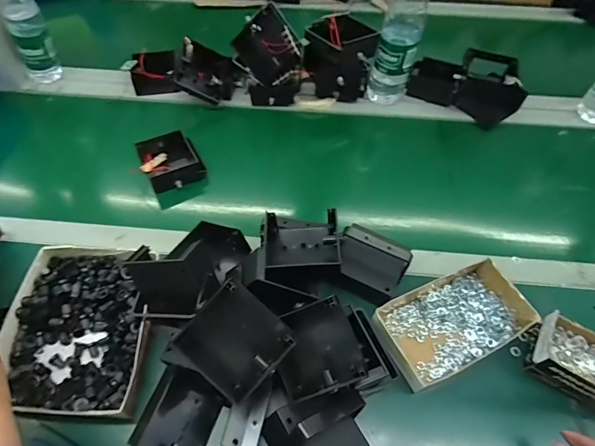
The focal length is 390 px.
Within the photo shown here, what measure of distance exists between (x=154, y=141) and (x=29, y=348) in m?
0.356

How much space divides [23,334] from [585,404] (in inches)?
25.99

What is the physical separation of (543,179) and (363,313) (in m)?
0.697

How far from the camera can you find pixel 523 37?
1.033 m

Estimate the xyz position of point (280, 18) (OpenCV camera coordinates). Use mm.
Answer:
(-32, -340, 674)

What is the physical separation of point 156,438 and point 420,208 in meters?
1.137

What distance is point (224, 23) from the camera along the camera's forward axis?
0.967 m

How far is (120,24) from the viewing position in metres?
0.982

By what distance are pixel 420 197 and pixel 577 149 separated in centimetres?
52.0

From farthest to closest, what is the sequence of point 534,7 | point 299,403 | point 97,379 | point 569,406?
point 534,7 > point 569,406 > point 97,379 > point 299,403

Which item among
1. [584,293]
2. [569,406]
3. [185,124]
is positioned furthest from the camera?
[185,124]

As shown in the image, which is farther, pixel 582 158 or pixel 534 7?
pixel 534 7

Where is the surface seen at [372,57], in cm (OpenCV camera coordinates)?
(12.6, -28.6, 71.0)

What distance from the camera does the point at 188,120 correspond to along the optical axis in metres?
0.787

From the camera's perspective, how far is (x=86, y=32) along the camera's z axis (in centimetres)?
97.3

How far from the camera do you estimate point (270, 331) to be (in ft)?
1.259

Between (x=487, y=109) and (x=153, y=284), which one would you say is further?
(x=487, y=109)

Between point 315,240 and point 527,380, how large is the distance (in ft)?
1.021

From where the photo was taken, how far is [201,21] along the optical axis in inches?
38.18

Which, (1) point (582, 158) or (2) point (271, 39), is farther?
(1) point (582, 158)

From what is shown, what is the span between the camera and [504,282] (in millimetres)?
506

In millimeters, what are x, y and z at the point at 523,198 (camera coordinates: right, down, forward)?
(560, -57, 1026)

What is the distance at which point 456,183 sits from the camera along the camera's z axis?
3.746 ft
